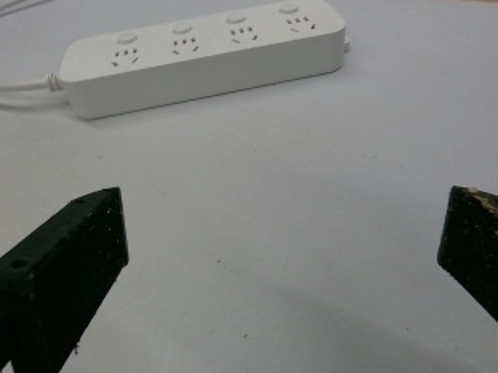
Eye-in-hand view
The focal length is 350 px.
[request] distance from camera to the power strip?
[reply] 8.9 in.
[request] Please tell me how long the power strip is.
[reply] 7.6 in.
